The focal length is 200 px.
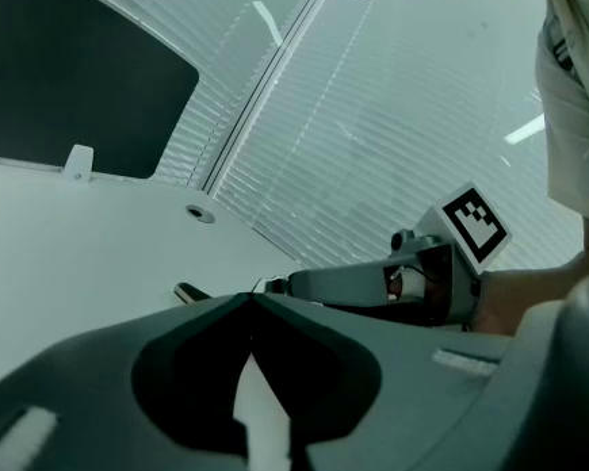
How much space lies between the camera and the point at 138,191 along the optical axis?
0.292m

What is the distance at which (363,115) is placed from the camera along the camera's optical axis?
0.460 meters

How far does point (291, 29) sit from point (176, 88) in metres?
0.432

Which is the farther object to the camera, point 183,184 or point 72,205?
point 183,184

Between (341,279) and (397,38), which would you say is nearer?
(341,279)

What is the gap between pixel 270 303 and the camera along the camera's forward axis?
9.6cm

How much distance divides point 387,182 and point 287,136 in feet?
0.928

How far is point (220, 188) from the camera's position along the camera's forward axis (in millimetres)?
576

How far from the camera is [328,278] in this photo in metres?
0.162

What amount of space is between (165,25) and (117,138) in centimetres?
22.0

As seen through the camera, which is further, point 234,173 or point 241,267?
point 234,173

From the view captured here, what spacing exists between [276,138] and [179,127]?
0.264 metres

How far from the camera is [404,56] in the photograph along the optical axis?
0.404 meters

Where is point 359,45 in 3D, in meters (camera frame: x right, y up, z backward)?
(0.213, 0.513, -0.425)

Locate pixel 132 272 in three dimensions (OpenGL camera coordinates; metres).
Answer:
(-0.170, -0.048, -0.179)

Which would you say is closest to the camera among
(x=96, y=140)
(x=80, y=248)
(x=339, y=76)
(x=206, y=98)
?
(x=80, y=248)

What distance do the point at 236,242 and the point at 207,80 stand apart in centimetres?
36.3

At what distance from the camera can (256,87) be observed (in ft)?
1.523

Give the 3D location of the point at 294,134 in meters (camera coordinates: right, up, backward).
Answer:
(0.007, 0.268, -0.506)

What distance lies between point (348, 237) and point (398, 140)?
267 millimetres

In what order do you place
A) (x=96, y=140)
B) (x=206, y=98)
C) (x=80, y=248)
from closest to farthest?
(x=80, y=248)
(x=96, y=140)
(x=206, y=98)

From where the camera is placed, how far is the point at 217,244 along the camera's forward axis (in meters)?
0.352

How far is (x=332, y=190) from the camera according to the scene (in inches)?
19.97
